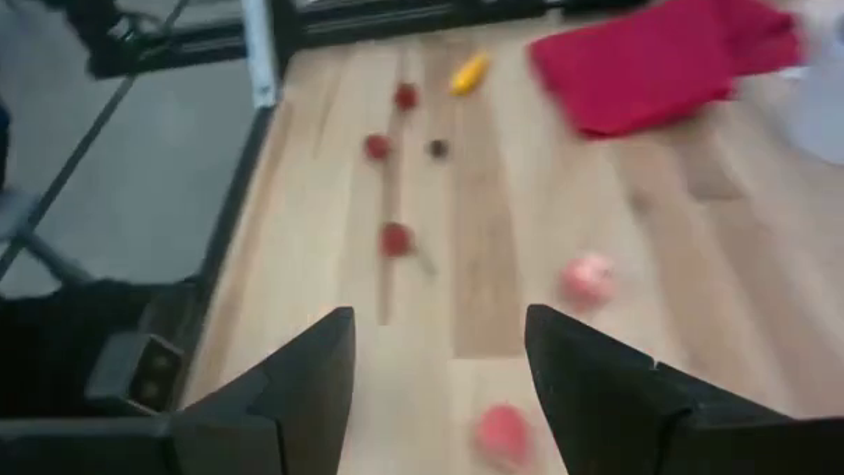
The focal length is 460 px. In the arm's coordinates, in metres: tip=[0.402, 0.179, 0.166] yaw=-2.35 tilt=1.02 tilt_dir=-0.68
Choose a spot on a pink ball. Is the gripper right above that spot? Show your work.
Pink ball: at (587, 280)
Where the gripper would land: (467, 473)
Offset right in the image: about 0.085 m
Offset up in the image: about 0.104 m
Image right, in the arm's axes = (cos(yaw), sin(yaw)) = (cos(-2.35), sin(-2.35)) = (-0.703, -0.711)
Image up, in the arm's axes = (-sin(yaw), cos(yaw)) = (0.711, -0.703)
Move = offset right * image right + offset up * image up = 0.085 * (-0.703, -0.711) + 0.104 * (0.711, -0.703) = (0.014, -0.134) m
Target = tip + move = (0.402, 0.179) + (0.014, -0.134) = (0.416, 0.045) m
Distance to move = sqrt(0.014^2 + (-0.134)^2) = 0.135 m
Lined up (within 0.02 m)? 0.135 >= 0.02, so no
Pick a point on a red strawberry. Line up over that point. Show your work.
Red strawberry: at (502, 435)
Where the gripper would land: (467, 473)
Offset right in the image: about 0.021 m
Offset up in the image: about 0.013 m
Image right, in the arm's axes = (cos(yaw), sin(yaw)) = (cos(-2.35), sin(-2.35)) = (-0.703, -0.711)
Image up, in the arm's axes = (-sin(yaw), cos(yaw)) = (0.711, -0.703)
Move = offset right * image right + offset up * image up = 0.021 * (-0.703, -0.711) + 0.013 * (0.711, -0.703) = (-0.006, -0.024) m
Target = tip + move = (0.402, 0.179) + (-0.006, -0.024) = (0.396, 0.155) m
Distance to move = sqrt((-0.006)^2 + (-0.024)^2) = 0.025 m
Already lined up (within 0.02 m)? 0.025 >= 0.02, so no
